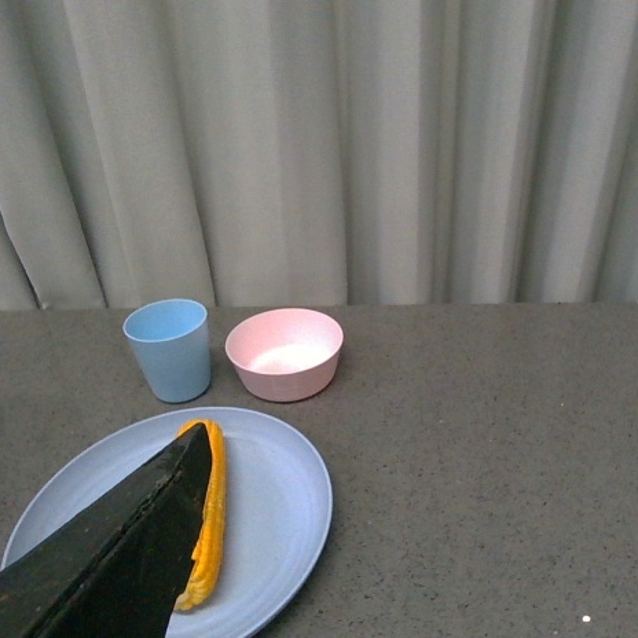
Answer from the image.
- lateral move to align with the corn: left 121 millimetres
- side offset from the jaws to the plate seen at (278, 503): left 86 millimetres
- gripper-frame up/down to the plate: down 267 millimetres
- Image vertical correction to aim the gripper at the corn: down
